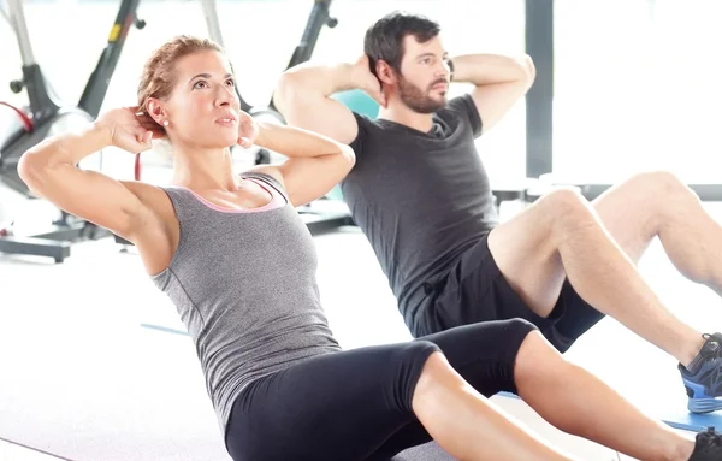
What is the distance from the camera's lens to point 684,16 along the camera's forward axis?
20.6 feet

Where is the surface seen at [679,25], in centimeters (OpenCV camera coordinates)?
(206, -132, 629)

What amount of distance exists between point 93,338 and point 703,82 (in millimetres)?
4496

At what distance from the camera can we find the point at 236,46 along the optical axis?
753 centimetres

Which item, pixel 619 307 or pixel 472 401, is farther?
pixel 619 307

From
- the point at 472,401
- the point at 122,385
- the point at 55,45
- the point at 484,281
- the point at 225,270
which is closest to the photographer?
the point at 472,401

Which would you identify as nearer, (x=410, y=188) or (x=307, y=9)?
(x=410, y=188)

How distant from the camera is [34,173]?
69.0 inches

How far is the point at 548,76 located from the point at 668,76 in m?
1.63

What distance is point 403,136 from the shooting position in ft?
8.20

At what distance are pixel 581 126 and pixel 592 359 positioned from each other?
380 cm

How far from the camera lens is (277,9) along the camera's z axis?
736 cm

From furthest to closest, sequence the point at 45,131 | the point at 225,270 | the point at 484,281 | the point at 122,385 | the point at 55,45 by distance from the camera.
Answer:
1. the point at 55,45
2. the point at 45,131
3. the point at 122,385
4. the point at 484,281
5. the point at 225,270

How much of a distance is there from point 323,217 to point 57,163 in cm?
337

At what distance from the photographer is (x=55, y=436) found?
2.26 m

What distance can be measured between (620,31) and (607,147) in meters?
0.78

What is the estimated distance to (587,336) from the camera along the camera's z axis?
289cm

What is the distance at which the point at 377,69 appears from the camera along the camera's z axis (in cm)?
260

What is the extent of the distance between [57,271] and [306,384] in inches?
118

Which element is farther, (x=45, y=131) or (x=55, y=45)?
(x=55, y=45)

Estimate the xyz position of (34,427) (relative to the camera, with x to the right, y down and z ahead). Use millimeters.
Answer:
(-783, 473, 2328)

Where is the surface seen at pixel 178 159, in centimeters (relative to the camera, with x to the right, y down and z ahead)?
(-36, -14, 194)

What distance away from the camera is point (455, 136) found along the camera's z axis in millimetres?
2580
